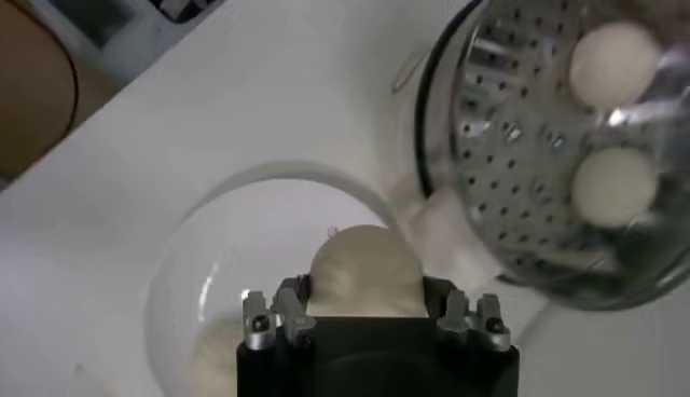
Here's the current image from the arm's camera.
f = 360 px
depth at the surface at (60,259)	378 mm
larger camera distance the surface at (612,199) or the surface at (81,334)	the surface at (81,334)
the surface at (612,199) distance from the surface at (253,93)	390 mm
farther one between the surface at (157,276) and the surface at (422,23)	the surface at (422,23)
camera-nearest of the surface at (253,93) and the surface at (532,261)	the surface at (532,261)
